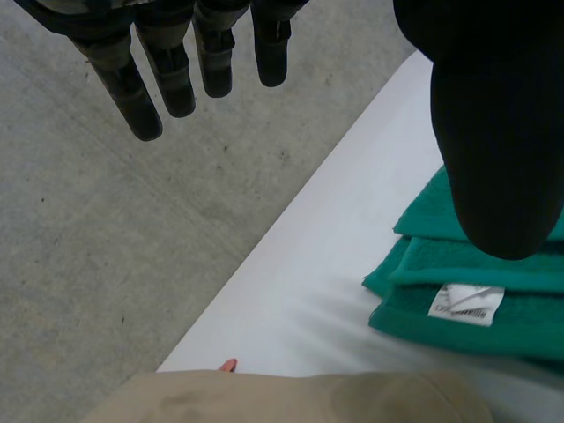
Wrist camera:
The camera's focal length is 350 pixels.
Input: What is the true length of the small white label near (471, 304), not its size in pixels? Answer in inches.
Output: I'd put the small white label near (471, 304) at 1.6 inches.
Input: Please identify which of the tan garment near (182, 397) and the small white label near (471, 304) is nearest the camera.
Output: The small white label is nearer the lens.
